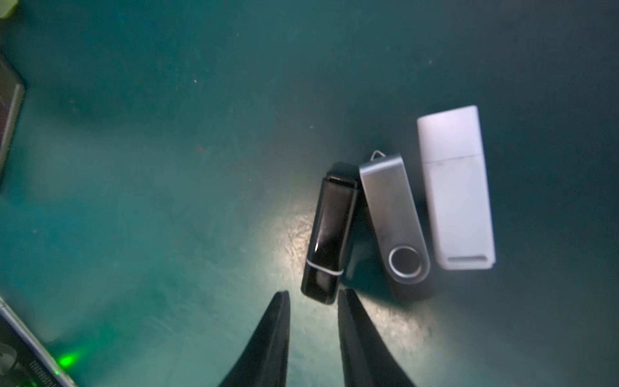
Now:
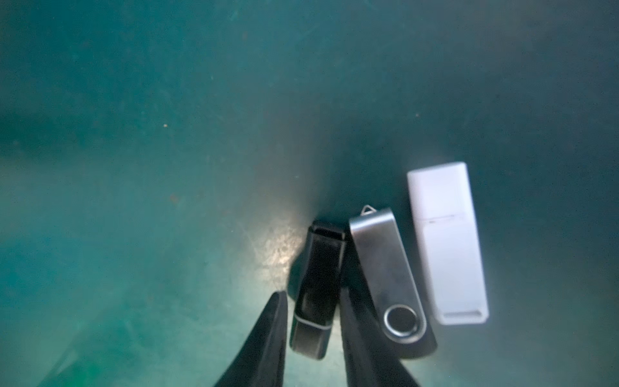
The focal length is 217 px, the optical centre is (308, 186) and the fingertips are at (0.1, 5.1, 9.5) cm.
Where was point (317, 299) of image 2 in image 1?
[327, 246]
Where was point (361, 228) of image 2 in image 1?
[370, 171]
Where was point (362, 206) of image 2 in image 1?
[372, 152]
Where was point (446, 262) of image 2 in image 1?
[453, 205]
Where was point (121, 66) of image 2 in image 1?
[159, 28]
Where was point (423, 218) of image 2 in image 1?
[431, 160]
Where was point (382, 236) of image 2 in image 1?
[390, 178]
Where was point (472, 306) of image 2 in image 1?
[477, 251]
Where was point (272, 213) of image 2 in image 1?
[289, 163]
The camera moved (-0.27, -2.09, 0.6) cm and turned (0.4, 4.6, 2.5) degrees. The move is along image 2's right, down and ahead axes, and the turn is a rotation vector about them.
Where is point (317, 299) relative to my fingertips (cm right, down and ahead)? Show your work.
In image 1: (327, 246)
Lens distortion: small
With the camera's turn undone = (327, 246) rotated by (-0.4, -4.6, -2.5) degrees = (312, 247)
Disparity in y = 247 - 299 = -52 px
Pixels from centre = 247 - 186 = 61 px
Depth = (focal length * move down - pixels from centre * move ahead) / disparity = (217 * (-2.09) - 61 * 0.6) / (-52) = (-453.53 - 36.6) / (-52) = -490.13 / (-52) = 9.4 cm
Right of the camera: about 0.4 cm
Down from the camera: about 4.6 cm
From the fingertips = (right, down, depth) - fingertips = (0.4, 4.6, 9.4) - (0.1, 5.1, 9.5) = (0.3, -0.5, -0.1) cm
Between the fingers? yes
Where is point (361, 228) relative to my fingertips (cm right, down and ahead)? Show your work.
In image 1: (370, 171)
Lens distortion: small
With the camera's turn undone = (370, 171) rotated by (-0.4, -4.6, -2.5) degrees = (351, 171)
Disparity in y = 171 - 228 = -57 px
Pixels from centre = 171 - 186 = -15 px
Depth = (focal length * move down - pixels from centre * move ahead) / disparity = (217 * (-2.09) - (-15) * 0.6) / (-57) = (-453.53 - (-9)) / (-57) = -444.53 / (-57) = 7.8 cm
Right of the camera = (x - centre x) * depth / focal length = (361 - 308) * 7.8 / 217 = 1.9 cm
Down from the camera = (y - centre y) * depth / focal length = (228 - 186) * 7.8 / 217 = 1.5 cm
From the fingertips = (right, down, depth) - fingertips = (1.9, 1.5, 7.8) - (0.1, 5.1, 9.5) = (1.8, -3.6, -1.7) cm
Between the fingers? no
